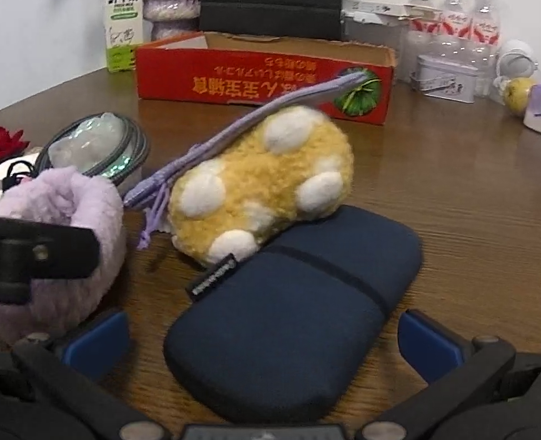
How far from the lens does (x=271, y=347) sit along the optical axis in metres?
0.144

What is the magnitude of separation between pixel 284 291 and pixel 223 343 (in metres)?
0.036

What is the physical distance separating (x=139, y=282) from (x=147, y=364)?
0.182 feet

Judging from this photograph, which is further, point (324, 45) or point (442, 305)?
point (324, 45)

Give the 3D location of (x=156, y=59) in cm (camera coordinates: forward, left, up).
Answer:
(48.8, 14.5, 20.5)

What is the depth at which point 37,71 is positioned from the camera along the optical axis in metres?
0.929

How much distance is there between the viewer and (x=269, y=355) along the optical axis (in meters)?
0.141

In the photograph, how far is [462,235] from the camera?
26.6cm

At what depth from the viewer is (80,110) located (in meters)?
0.485

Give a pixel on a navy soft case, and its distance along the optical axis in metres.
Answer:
(291, 320), 0.155 metres

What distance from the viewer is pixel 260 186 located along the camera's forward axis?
198 millimetres

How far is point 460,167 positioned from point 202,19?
541 mm

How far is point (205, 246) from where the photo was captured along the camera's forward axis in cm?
19.9

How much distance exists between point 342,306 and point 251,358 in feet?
0.146

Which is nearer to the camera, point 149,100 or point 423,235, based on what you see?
point 423,235

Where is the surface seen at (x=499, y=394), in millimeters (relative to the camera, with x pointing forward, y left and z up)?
(78, -52, -40)

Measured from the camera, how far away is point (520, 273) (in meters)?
0.230

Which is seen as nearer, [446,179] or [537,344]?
[537,344]
